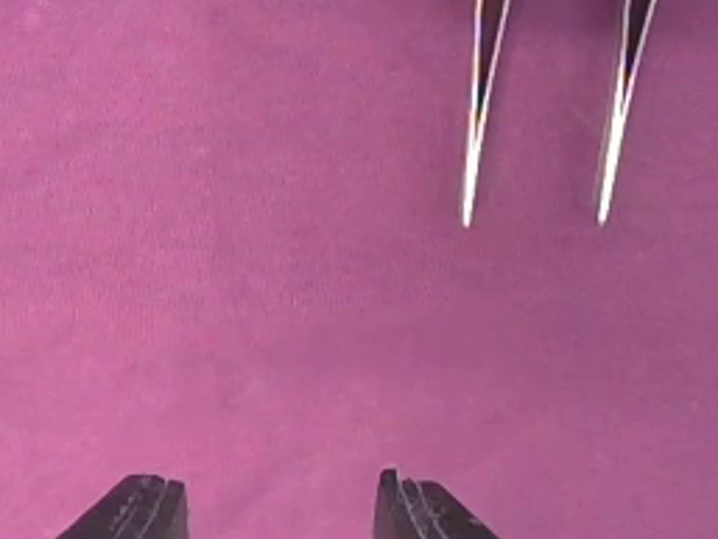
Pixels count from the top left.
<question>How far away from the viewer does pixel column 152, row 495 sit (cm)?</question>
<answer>Its depth is about 12.8 cm.</answer>
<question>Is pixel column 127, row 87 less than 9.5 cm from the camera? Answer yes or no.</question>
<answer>No</answer>
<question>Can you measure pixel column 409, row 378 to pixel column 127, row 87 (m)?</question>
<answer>That's roughly 0.094 m.</answer>
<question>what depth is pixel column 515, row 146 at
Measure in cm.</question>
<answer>Its depth is about 23.5 cm.</answer>
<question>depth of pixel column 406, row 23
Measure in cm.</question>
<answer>The depth is 22.4 cm.</answer>
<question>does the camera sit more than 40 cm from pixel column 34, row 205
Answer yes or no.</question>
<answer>No</answer>
